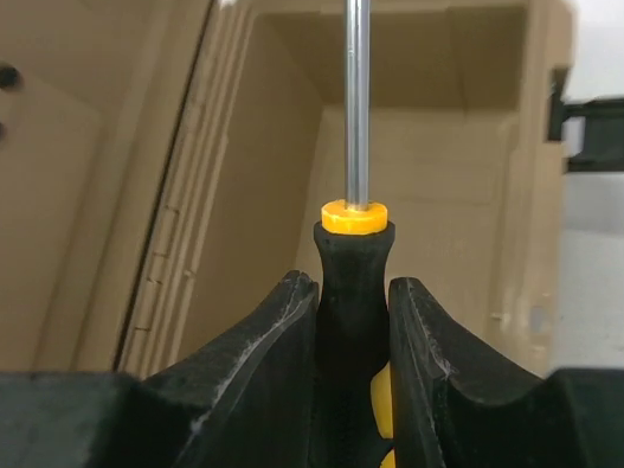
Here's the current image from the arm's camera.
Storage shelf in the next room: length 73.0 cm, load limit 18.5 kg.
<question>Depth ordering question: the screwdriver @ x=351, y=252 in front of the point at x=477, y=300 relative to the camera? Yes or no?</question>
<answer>Yes</answer>
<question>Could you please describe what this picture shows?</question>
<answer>A black gripper holds a screwdriver with a black and yellow handle in front of an open, empty-looking tan container on a pale surface.</answer>
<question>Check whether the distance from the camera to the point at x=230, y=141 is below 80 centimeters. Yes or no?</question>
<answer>Yes</answer>
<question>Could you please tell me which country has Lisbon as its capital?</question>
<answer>Portugal</answer>
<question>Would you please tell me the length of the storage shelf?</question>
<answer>The storage shelf is 73.0 cm long.</answer>
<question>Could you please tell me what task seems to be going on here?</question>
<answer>The gripper seems to be moving a screwdriver into or out of a tan container.</answer>
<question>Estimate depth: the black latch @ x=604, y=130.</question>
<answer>29.7 centimeters</answer>
